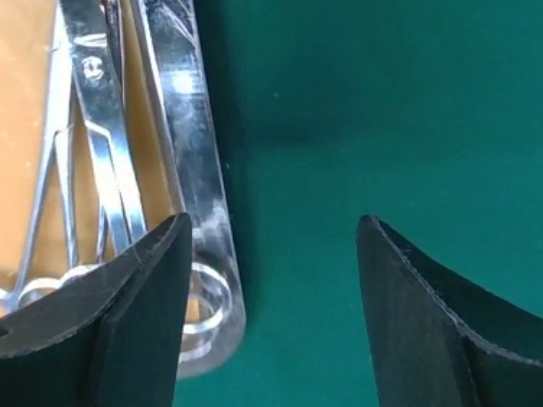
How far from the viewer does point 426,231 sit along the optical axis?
6.84 inches

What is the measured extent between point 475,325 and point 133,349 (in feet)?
0.169

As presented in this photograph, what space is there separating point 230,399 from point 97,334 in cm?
16.5

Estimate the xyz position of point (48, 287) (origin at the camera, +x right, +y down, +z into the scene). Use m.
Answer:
(-0.076, 0.028, 0.196)

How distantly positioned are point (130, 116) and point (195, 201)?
0.102 ft

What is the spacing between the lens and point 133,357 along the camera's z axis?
9.1 cm

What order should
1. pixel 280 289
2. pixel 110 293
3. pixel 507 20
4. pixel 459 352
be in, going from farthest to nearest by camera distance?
pixel 280 289
pixel 507 20
pixel 110 293
pixel 459 352

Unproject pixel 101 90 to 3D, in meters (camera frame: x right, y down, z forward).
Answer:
(-0.045, -0.030, 0.149)

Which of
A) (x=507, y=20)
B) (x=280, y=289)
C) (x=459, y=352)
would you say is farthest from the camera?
(x=280, y=289)

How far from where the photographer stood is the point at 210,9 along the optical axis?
0.447 ft

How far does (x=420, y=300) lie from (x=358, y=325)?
0.116 m

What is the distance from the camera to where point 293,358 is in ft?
0.700

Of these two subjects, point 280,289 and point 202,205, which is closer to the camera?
point 202,205

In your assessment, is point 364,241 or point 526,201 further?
point 526,201

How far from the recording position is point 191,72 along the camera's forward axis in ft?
0.467

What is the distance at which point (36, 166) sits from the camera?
0.167 meters

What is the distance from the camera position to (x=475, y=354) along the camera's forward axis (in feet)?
0.204

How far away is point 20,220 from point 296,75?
10.0 cm

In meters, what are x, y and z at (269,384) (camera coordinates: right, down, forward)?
(-0.001, 0.069, 0.224)

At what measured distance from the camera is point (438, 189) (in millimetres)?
164

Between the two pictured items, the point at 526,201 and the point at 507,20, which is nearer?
the point at 507,20

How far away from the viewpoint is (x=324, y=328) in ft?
0.665

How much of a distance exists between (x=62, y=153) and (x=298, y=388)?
4.98 inches
